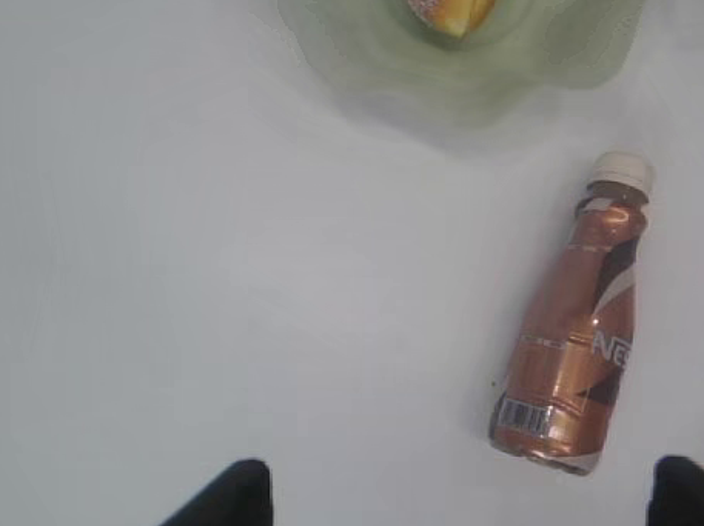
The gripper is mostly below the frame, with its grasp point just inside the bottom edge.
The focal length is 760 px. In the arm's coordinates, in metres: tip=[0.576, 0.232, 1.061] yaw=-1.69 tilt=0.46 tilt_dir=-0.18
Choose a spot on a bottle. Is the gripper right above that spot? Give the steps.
Bottle: at (553, 411)
Spot straight below the gripper: (434, 421)
Error right in the image ~ 0.055 m
Error up in the image ~ 0.008 m
Image right, in the arm's axes = (cos(yaw), sin(yaw)) = (cos(-1.69), sin(-1.69)) = (-0.119, -0.993)
Image up, in the arm's axes = (-sin(yaw), cos(yaw)) = (0.993, -0.119)
Move = error right * image right + error up * image up = 0.055 * (-0.119, -0.993) + 0.008 * (0.993, -0.119) = (0.001, -0.056) m
Target = tip + move = (0.576, 0.232) + (0.001, -0.056) = (0.577, 0.176) m
Distance to move = sqrt(0.001**2 + (-0.056)**2) = 0.056 m
Lined up (within 0.02 m)? 0.056 >= 0.02, so no
